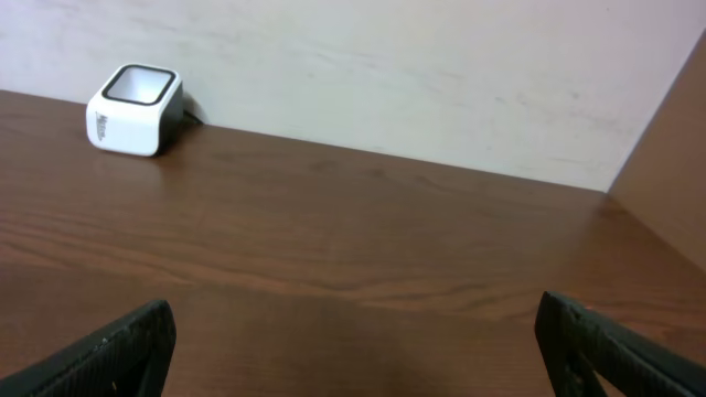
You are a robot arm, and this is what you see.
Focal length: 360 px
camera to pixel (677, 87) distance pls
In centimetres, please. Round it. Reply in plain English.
Close to 54 cm.
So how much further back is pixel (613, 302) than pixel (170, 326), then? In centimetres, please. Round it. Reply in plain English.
Looks like 28 cm.
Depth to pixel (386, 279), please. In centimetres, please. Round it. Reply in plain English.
Pixel (386, 279) sits about 34 cm away.
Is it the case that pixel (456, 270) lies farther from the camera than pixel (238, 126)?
no
